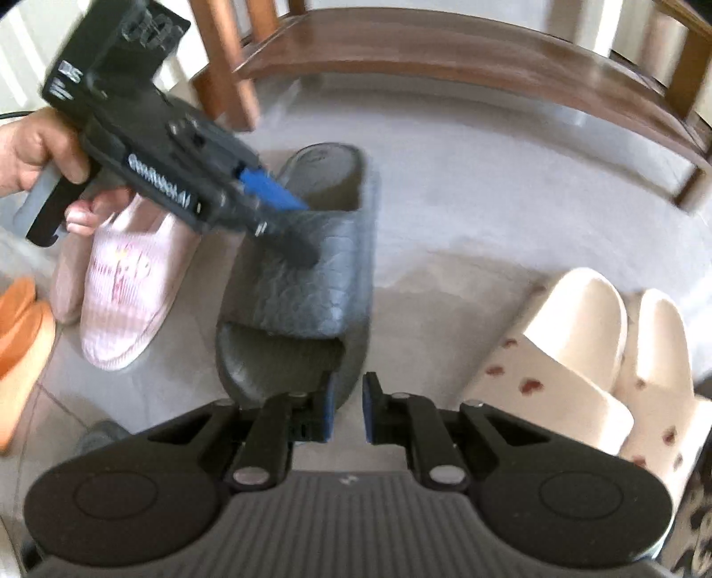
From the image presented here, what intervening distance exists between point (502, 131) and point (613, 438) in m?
0.370

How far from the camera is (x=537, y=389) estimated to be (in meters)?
0.147

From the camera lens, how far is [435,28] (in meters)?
0.328

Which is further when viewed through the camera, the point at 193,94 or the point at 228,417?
the point at 193,94

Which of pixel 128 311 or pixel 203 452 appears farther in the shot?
pixel 128 311

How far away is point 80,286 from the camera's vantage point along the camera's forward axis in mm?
266

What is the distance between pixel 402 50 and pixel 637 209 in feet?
1.091

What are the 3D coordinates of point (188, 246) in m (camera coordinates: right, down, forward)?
(-0.162, -0.053, 0.285)

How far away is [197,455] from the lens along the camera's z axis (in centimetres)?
5.7

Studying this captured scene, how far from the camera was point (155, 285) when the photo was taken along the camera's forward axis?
0.250 m

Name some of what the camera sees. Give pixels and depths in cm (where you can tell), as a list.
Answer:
- floor (467,214): 28.9 cm
- grey slide (307,271): 19.8 cm
- orange shoe (20,329)
- wooden rack (445,58): 27.2 cm
- pink slipper (129,285): 23.9 cm

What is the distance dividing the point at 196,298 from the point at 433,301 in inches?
7.97

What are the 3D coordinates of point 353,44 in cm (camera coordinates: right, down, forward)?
(-0.5, -30.2, 30.2)

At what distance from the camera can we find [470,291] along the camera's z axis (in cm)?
25.2

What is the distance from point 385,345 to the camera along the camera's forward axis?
238mm

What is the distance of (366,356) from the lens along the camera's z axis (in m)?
0.225

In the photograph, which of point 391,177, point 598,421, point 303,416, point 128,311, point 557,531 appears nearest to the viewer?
point 557,531

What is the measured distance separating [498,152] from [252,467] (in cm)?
38.7
